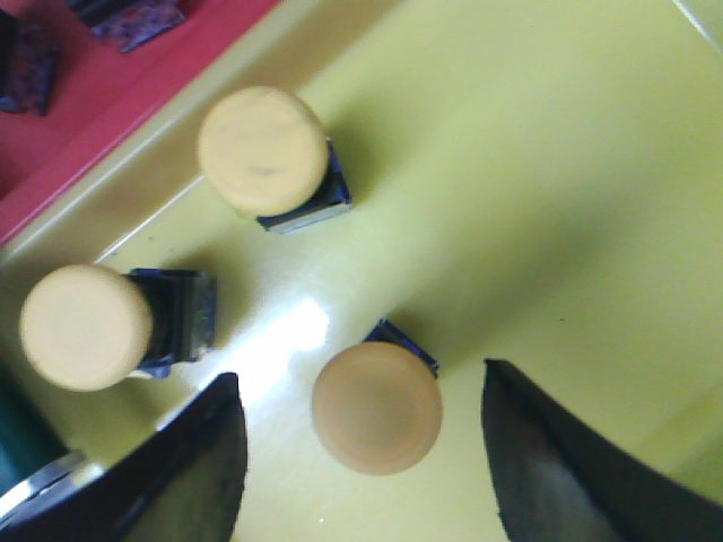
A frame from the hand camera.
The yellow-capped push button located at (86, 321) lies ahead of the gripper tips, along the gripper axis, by 0.049 metres.
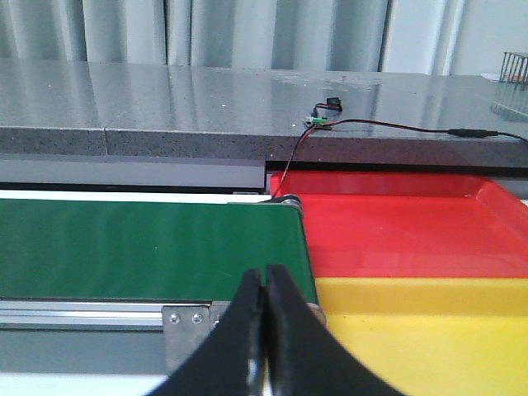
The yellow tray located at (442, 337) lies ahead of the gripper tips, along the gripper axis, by 0.188 metres.
